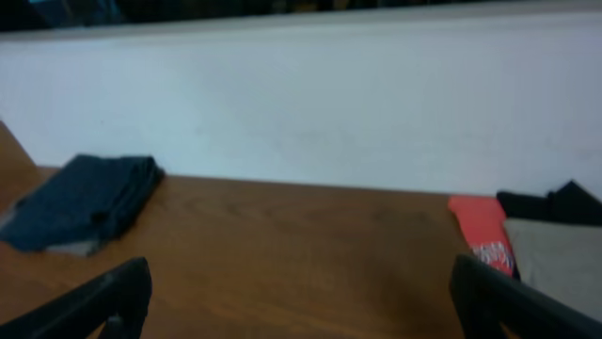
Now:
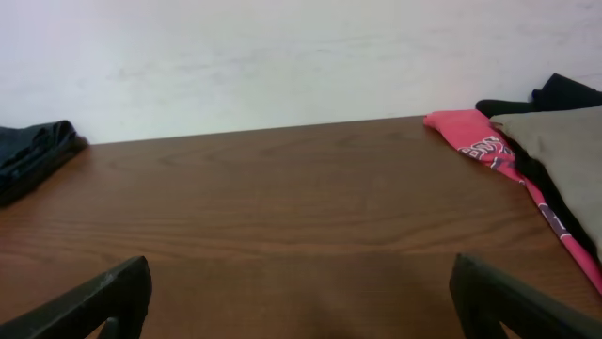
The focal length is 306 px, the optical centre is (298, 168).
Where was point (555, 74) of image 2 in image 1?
[571, 182]
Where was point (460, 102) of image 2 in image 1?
[483, 187]
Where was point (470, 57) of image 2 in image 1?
[498, 158]
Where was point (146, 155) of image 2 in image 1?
[215, 199]
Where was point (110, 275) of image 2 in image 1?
on the gripper
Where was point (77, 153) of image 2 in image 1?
[158, 185]
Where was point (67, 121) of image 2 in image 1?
[151, 158]
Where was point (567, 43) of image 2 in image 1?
[588, 160]
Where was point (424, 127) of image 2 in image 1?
[447, 211]
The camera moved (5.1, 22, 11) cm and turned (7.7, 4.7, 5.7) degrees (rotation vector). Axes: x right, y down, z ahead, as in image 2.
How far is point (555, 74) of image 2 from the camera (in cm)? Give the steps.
Match in image 1: (571, 182)
Lens distortion: small
Corrected for the turn = (571, 182) rotated by (-7.7, -4.7, -5.7) degrees = (533, 197)
Disparity in y = 197 - 74 = 123 px
Pixels from centre = 197 - 168 = 29 px
Depth = (focal length × move down - pixels from centre × move ahead) / disparity = (306 × 22 - 29 × 11) / 123 = (6732 - 319) / 123 = 6413 / 123 = 52.1 cm
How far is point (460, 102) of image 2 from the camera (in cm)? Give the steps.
Match in image 1: (483, 187)
Lens distortion: small
Corrected for the turn = (483, 187) rotated by (-7.7, -4.7, -5.7) degrees = (455, 210)
Disparity in y = 210 - 102 = 108 px
Pixels from centre = 210 - 168 = 42 px
Depth = (focal length × move down - pixels from centre × move ahead) / disparity = (306 × 22 - 42 × 11) / 108 = (6732 - 462) / 108 = 6270 / 108 = 58.1 cm
